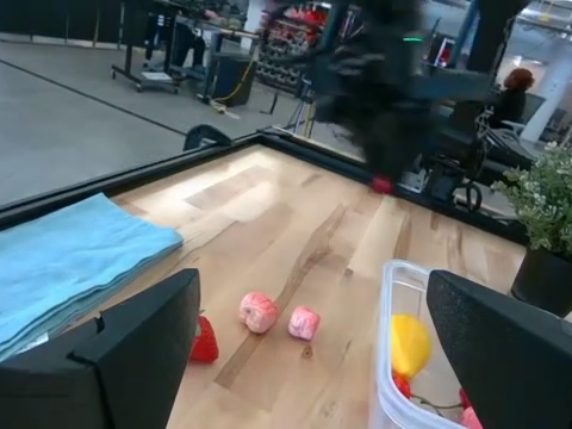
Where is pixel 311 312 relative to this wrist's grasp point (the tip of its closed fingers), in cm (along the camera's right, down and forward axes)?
(1.3, 6.4, 22.0)

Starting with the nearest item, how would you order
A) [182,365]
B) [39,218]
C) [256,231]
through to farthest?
[182,365], [39,218], [256,231]

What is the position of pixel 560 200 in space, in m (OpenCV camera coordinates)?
(0.314, -0.016, 0.442)

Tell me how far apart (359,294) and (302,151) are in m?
0.48

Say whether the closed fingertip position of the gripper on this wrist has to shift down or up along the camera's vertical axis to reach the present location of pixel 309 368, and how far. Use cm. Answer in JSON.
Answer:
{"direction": "down", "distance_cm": 10.1}

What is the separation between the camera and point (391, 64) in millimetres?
311

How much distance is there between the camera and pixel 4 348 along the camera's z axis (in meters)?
0.23

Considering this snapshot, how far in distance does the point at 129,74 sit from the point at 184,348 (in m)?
4.42

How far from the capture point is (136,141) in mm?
2861

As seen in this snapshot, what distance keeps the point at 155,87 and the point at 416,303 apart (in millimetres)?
4430

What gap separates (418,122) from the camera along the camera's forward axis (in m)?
0.33

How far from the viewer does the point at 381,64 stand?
0.31m

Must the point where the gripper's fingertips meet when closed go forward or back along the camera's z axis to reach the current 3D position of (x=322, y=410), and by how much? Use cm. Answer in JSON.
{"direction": "forward", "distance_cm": 16.1}

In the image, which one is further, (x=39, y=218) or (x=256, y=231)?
(x=256, y=231)

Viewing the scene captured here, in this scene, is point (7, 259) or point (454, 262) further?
point (454, 262)

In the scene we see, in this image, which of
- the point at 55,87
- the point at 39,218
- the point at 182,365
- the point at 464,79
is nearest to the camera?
the point at 182,365

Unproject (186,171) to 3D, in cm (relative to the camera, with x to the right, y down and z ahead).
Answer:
(-15.3, -6.7, 59.2)

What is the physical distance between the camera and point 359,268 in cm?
46.9

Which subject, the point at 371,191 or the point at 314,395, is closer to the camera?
the point at 314,395

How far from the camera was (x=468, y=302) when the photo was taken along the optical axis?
0.286 ft

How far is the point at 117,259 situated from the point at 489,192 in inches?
27.70

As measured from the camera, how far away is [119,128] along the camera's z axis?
9.894ft

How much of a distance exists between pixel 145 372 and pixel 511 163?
1.34 meters

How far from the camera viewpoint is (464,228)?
2.334ft

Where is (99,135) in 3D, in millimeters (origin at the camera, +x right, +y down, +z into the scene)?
(-1349, -573, 2766)

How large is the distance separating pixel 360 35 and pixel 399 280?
8.06 inches

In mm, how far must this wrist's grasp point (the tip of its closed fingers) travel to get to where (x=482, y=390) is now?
46
